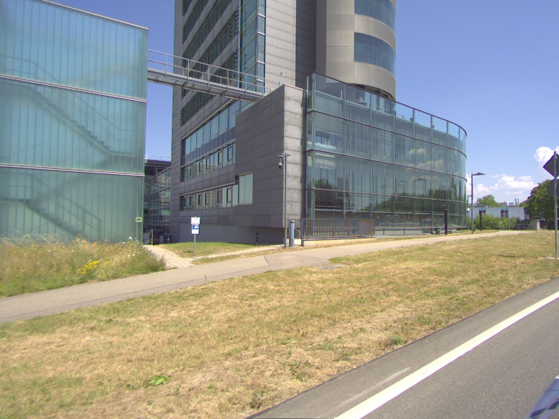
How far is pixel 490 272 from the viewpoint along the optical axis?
840 centimetres

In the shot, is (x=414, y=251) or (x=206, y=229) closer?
(x=414, y=251)

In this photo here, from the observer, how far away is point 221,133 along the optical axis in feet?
106

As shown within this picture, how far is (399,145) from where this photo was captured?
90.9ft

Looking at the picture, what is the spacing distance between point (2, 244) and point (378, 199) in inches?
801

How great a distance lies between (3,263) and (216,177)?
70.3 feet

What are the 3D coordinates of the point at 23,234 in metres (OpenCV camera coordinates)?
(-10.25, 0.97, 14.19)

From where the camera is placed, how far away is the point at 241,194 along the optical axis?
983 inches

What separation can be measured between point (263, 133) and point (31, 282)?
14.3 metres

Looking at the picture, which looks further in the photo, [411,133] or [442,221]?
[442,221]

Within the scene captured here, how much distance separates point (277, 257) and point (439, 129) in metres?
21.4

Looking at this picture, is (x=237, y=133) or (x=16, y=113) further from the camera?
(x=237, y=133)

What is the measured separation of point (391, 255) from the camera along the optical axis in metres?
12.6

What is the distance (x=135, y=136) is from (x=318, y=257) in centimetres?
1026

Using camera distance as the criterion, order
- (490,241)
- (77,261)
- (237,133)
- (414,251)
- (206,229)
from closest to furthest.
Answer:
(77,261), (414,251), (490,241), (237,133), (206,229)

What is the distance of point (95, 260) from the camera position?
39.9 ft

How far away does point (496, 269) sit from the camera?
893 centimetres

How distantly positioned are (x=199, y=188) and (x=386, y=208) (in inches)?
815

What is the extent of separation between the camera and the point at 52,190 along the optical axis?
14.8 m

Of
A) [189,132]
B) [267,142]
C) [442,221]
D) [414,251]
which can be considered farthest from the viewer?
[189,132]

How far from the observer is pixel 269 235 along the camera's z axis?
23.0m

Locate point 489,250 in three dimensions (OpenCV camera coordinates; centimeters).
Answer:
(819, 154, 1335)

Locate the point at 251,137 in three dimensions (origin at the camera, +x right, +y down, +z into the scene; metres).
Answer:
(-1.82, -4.55, 22.88)
